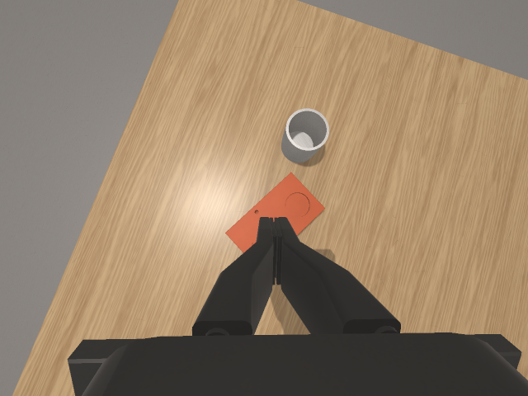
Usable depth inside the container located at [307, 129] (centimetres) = 6.4
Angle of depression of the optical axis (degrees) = 83
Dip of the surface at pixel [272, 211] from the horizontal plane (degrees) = 0
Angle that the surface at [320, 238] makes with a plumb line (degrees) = 90
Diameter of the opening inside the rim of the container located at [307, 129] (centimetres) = 4.6
